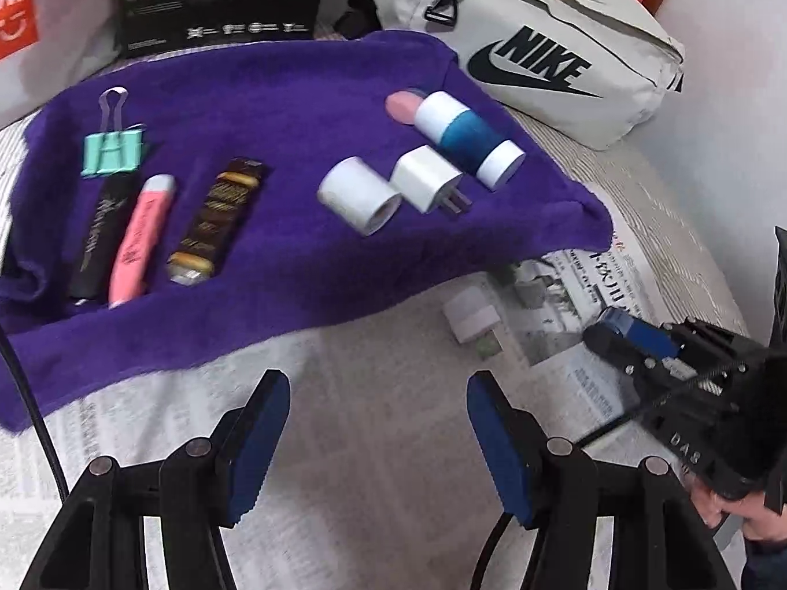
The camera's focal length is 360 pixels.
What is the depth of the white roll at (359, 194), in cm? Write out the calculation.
Physical span: about 2.8 cm
Endpoints: (340, 217), (377, 174)
Span in the image = sqrt((377 - 340)^2 + (217 - 174)^2) = 57 px
Distance from the camera = focal length * physical span / span in the image = 360 * 2.8 / 57 = 17.7 cm
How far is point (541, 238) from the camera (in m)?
0.197
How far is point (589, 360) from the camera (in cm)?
18.3
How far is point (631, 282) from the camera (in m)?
0.227
